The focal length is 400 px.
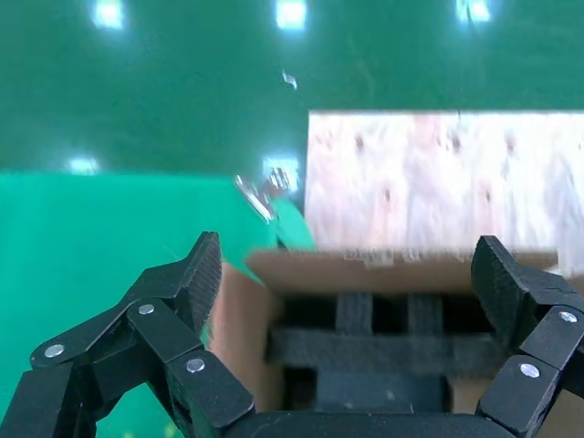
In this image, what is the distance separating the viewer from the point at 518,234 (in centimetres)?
44.8

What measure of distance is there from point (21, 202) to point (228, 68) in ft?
1.06

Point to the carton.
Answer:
(237, 328)

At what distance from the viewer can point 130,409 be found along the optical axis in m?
0.44

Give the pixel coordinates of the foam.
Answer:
[382, 350]

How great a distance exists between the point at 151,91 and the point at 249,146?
167mm

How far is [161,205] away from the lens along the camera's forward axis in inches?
20.28

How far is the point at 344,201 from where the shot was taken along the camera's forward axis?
1.633ft

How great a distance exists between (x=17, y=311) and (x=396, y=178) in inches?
19.11

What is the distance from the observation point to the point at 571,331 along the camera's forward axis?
90 millimetres

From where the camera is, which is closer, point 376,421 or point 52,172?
point 376,421

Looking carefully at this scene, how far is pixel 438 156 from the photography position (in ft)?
1.60

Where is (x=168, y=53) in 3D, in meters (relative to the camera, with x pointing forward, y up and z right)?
(0.590, 0.239, -0.177)

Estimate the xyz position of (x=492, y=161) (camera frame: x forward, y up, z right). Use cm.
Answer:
(47.5, 7.2, 24.9)

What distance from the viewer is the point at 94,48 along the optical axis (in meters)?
0.61

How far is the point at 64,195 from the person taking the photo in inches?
20.98

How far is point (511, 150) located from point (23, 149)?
654 mm

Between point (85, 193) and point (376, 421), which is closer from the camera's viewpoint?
point (376, 421)
